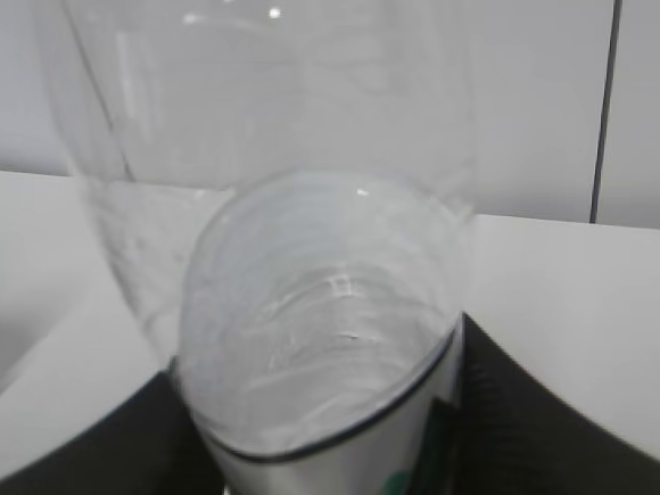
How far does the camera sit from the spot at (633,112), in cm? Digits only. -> 33.0
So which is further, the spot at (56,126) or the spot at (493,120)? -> spot at (56,126)
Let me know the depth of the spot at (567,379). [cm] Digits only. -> 27.0
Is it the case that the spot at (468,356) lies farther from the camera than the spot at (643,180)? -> No
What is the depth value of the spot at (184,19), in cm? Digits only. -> 41.1
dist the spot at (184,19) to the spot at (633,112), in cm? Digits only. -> 31.2
